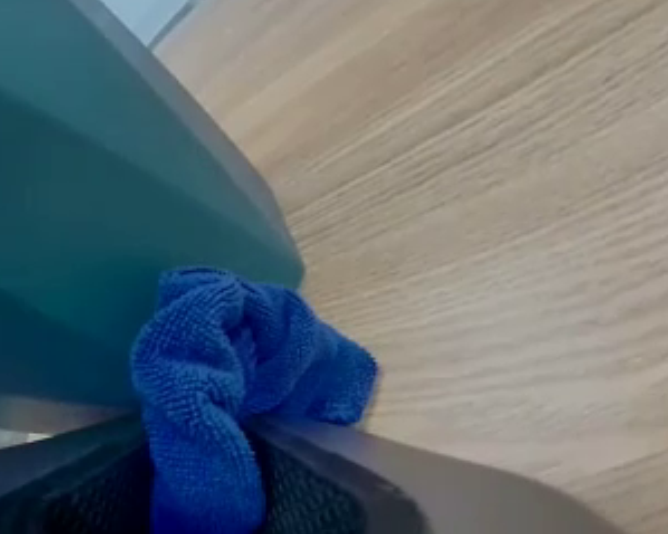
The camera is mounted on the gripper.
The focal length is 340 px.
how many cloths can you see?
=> there's just one cloth.
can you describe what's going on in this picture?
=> a bunched-up blue cloth is at the dark gripper at the bottom of the view. a large, smooth teal object fills the left side, and a light wood-grain surface takes up most of the rest.
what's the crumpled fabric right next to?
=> it's right next to a big teal object with angled sides.
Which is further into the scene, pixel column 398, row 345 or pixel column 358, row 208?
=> pixel column 358, row 208
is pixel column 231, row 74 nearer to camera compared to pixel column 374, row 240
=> no
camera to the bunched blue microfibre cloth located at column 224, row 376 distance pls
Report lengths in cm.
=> around 8.2 cm
